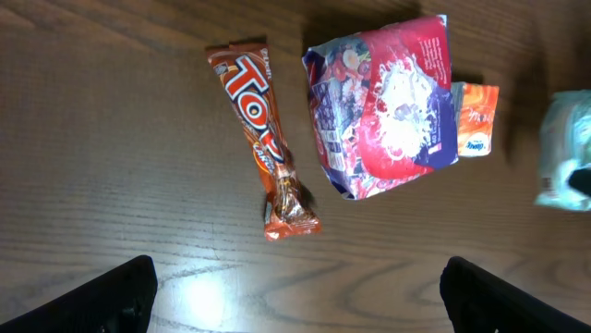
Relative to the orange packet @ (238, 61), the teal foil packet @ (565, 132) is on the right in the image.
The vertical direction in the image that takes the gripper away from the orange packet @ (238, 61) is down.
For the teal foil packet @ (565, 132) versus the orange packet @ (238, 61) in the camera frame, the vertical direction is down.
